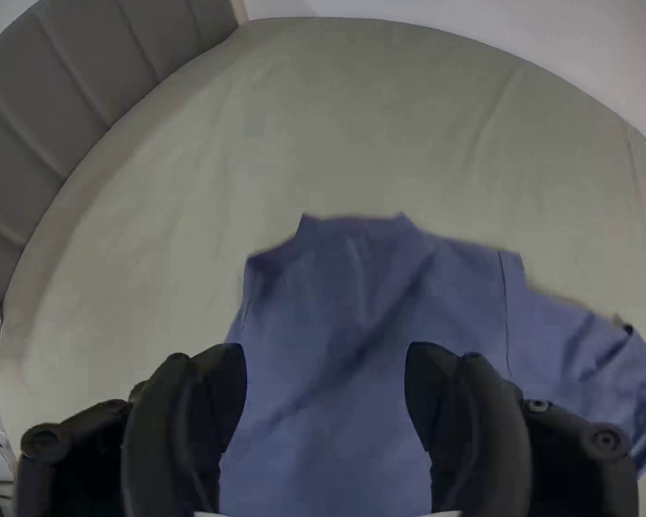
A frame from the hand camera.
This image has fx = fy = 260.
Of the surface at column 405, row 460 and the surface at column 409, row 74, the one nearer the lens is the surface at column 405, row 460.
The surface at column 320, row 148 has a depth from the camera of 254 mm.
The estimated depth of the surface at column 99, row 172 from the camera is 313 mm.
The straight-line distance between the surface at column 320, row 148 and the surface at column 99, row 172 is 376 mm.
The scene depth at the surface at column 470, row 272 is 181 mm.
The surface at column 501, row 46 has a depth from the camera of 326 mm.
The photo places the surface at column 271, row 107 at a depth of 296 mm.
